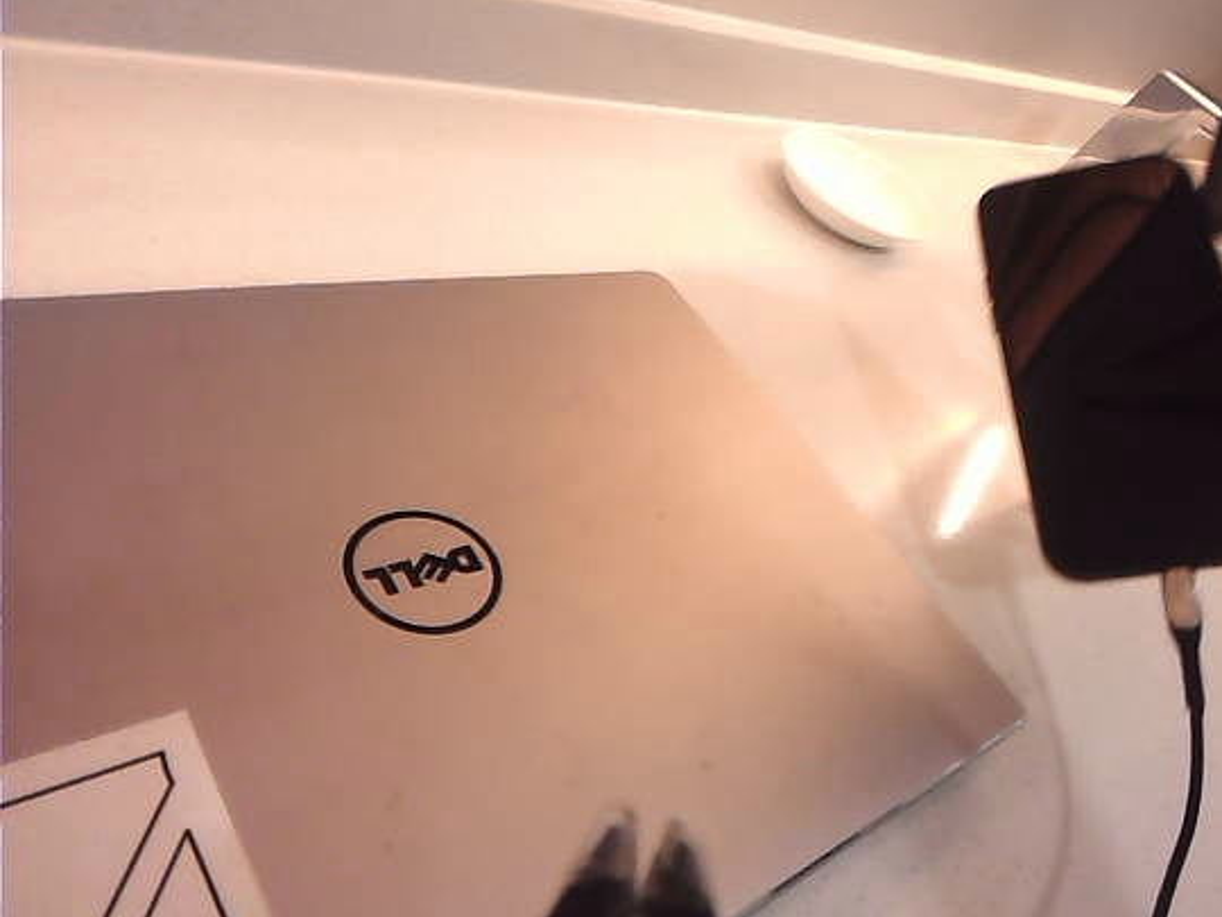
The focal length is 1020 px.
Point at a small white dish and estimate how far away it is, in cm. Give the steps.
Pixel: (852, 189)
Endpoints: (783, 145), (921, 237)
Size in the image = √((921 - 783)² + (237 - 145)²) = 166 px
Physical size ≈ 9.5 cm
Depth = focal length × physical size / size in the image = 1020 × 9.5 / 166 = 58.4 cm
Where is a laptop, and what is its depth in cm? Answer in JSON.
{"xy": [476, 560], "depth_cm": 27.8}
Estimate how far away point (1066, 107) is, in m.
0.866
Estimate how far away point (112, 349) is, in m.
0.273
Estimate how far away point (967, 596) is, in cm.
39.6
